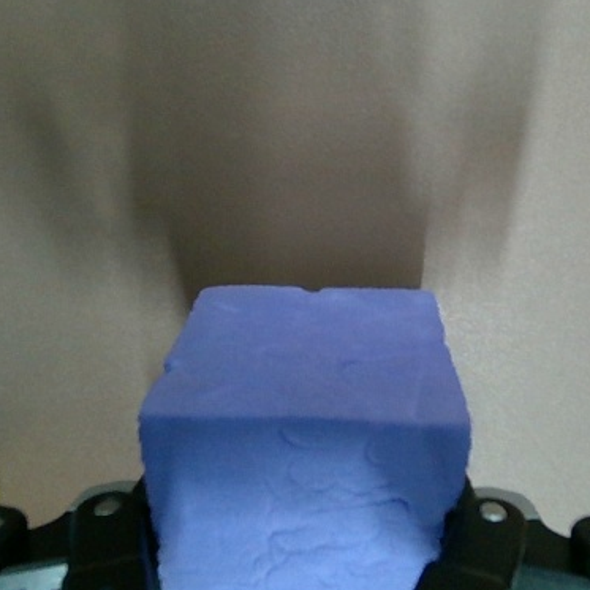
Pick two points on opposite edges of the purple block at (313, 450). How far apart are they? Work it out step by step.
Real size ≈ 5.9 cm
Edges: (143, 450), (468, 450)
Apparent size = 468 - 143 = 325 px
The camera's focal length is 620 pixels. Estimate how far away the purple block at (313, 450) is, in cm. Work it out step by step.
Distance from the camera = focal length · real size / apparent size = 620 · 5.9 / 325 = 11.3 cm
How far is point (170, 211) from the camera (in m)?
0.167
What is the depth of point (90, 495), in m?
0.117
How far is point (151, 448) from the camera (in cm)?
11.0
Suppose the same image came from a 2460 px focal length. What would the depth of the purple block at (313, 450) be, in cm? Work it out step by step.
Distance from the camera = focal length · real size / apparent size = 2460 · 5.9 / 325 = 44.7 cm
